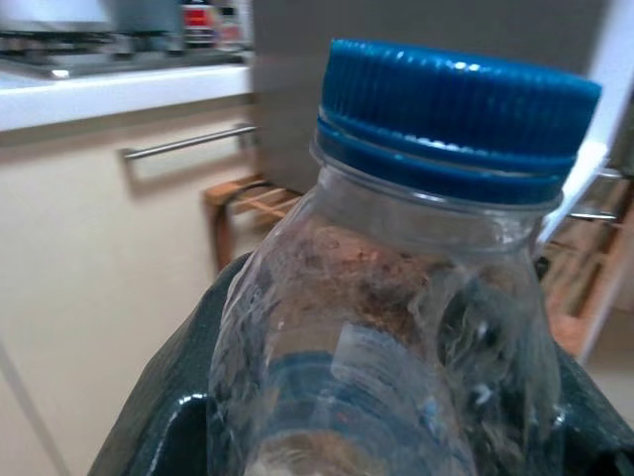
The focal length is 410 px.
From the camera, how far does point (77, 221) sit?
478mm

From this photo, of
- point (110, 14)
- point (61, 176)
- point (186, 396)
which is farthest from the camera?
point (110, 14)

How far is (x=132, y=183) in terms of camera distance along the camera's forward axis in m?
0.510

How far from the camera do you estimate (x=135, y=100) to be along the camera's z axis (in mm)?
475

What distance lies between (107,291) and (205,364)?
538mm

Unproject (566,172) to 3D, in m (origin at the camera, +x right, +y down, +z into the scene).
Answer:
(0.042, -0.011, 0.069)

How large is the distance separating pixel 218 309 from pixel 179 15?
3.139 feet

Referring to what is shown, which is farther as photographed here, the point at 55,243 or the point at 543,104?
the point at 55,243

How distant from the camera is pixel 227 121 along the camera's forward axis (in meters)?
0.580

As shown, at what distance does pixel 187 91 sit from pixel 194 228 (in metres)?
0.192

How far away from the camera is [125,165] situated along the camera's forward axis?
497 mm

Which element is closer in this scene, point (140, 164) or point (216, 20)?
point (140, 164)

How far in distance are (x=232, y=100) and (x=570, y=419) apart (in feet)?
1.913

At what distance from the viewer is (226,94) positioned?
1.838ft

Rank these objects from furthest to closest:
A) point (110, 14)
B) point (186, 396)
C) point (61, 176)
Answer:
point (110, 14) > point (61, 176) > point (186, 396)

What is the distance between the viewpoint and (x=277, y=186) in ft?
2.074

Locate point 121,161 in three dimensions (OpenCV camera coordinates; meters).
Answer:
(-0.243, -0.092, 0.492)

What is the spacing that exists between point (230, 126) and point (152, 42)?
42.2 cm

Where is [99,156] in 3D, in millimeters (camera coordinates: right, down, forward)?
(-259, -95, 471)

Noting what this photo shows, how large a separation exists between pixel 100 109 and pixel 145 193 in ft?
0.381

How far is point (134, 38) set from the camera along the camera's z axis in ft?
2.729

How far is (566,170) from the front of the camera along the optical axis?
0.224 ft

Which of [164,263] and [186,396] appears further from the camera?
[164,263]
